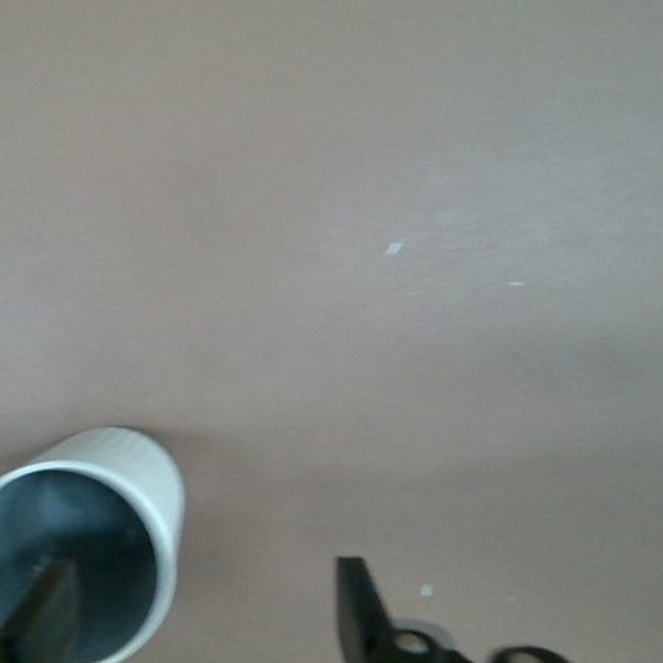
Are you pointing at the cup closely enough that the miss is under 3 cm?
(A) No
(B) Yes
=> A
Would the hand remain short of the cup following a 5.8 cm forward move along its axis?
(A) No
(B) Yes
=> B
